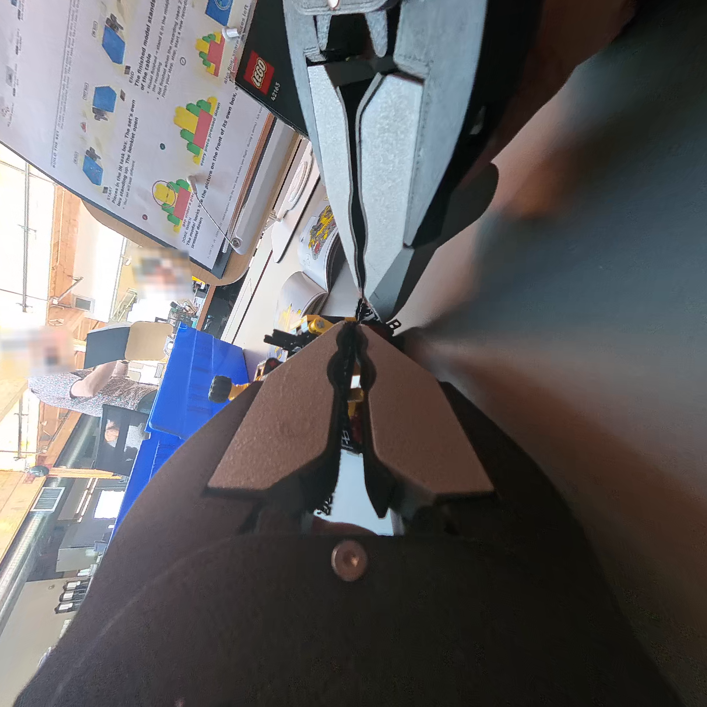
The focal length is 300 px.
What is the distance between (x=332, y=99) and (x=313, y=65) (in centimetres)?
1.4

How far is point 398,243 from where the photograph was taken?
0.329 ft

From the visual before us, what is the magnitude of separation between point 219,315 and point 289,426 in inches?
82.32

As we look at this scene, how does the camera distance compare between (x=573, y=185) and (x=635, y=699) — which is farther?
(x=573, y=185)

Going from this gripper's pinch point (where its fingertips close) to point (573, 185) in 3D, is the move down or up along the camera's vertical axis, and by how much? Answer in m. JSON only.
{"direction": "up", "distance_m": 0.046}

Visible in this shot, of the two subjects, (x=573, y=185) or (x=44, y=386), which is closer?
(x=573, y=185)

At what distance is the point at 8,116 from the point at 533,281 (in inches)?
25.17

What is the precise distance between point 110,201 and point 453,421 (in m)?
0.496

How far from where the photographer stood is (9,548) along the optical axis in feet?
15.358

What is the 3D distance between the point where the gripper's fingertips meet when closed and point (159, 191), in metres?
0.373

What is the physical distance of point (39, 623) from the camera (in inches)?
178.19

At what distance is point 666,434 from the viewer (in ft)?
0.238

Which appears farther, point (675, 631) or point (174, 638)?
point (675, 631)

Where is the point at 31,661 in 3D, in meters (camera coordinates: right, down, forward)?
(-4.566, 4.378, 4.211)

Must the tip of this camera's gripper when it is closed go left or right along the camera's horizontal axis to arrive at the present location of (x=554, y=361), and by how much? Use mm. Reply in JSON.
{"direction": "right", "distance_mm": 67}

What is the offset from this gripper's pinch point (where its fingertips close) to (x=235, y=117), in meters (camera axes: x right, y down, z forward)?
(-0.131, -0.248, 0.179)

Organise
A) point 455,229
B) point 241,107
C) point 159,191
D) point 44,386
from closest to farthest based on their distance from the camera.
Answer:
point 455,229, point 241,107, point 159,191, point 44,386

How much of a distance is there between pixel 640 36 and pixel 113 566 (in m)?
0.210

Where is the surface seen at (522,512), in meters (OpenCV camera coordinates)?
(0.035, 0.032, 0.061)

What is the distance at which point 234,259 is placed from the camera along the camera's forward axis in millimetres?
389

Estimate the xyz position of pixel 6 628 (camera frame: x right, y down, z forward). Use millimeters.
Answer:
(-5073, 4022, 4340)

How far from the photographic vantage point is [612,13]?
8.3 cm

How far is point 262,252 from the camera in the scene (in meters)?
0.625

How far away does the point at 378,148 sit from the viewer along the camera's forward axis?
0.087m

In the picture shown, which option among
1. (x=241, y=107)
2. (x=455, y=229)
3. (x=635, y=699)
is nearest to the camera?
(x=635, y=699)

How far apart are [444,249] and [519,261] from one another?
0.047 m

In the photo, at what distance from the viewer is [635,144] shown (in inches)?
3.74
